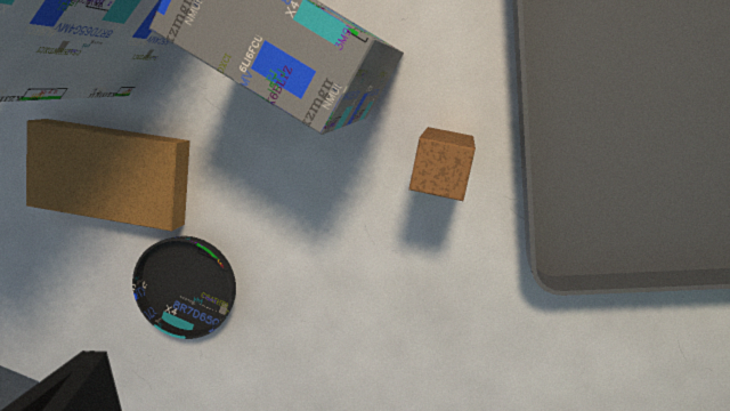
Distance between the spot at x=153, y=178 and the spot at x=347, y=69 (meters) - 0.177 m
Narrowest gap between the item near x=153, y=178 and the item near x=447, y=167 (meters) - 0.140 m
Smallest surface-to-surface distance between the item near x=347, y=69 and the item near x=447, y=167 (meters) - 0.033 m
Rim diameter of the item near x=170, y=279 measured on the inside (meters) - 0.063 m
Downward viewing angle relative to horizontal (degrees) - 75°
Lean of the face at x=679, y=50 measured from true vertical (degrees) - 90°
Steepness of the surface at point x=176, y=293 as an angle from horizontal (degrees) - 0°
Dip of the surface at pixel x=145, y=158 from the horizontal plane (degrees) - 0°
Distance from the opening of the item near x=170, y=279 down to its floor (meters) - 0.008 m
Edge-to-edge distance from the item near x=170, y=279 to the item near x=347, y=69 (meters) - 0.118 m
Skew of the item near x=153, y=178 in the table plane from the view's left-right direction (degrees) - 7°
